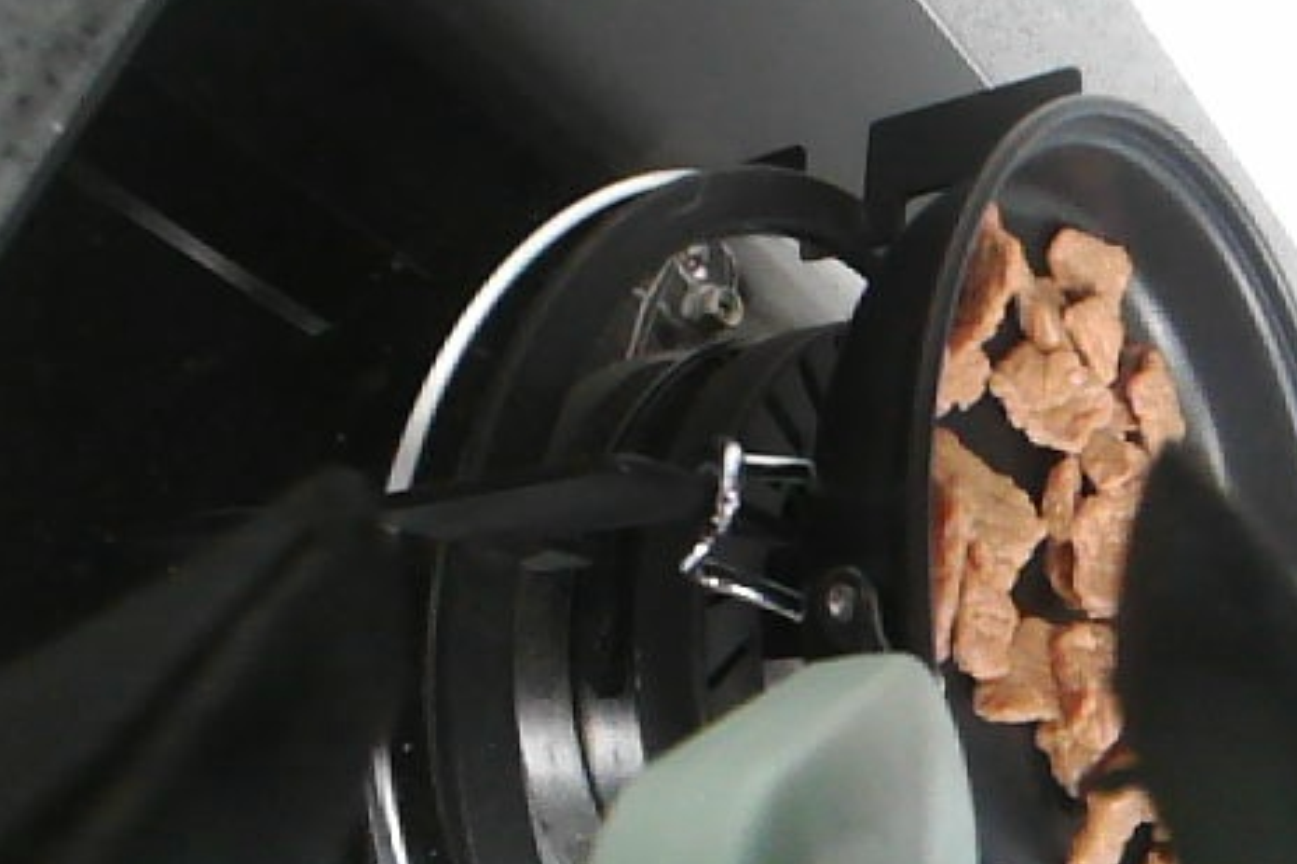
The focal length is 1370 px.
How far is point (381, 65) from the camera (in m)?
0.216
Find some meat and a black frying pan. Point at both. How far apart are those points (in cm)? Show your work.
Meat: at (1046, 390), depth ≈ 22.6 cm
Black frying pan: at (1102, 166), depth ≈ 23.9 cm
Difference in the image plane ≈ 4.0 cm
Depth difference = 23.9 − 22.6 = 1.3 cm
Straight-line distance = √(difference in the image plane² + depth difference²) = √(4.0² + 1.3²) = 4.2 cm
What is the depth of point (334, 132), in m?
0.207
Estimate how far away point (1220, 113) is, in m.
0.508
